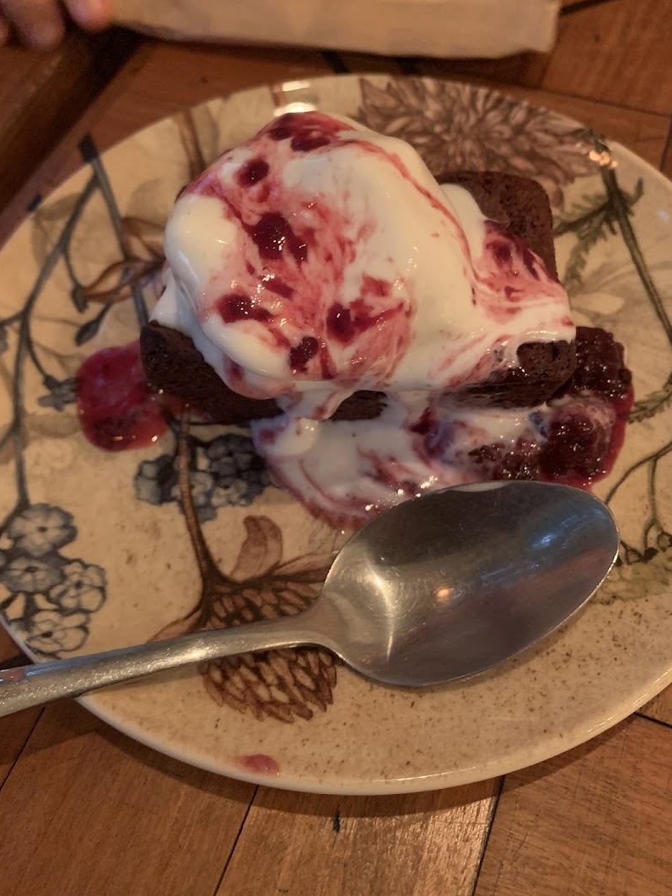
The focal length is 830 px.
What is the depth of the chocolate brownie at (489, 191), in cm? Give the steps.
Edges: (148, 381), (574, 343)
Real size ≈ 11.2 cm
Apparent size = sqrt((574 - 148)^2 + (381 - 343)^2) = 428 px
Distance from the camera = focal length * real size / apparent size = 830 * 11.2 / 428 = 21.7 cm
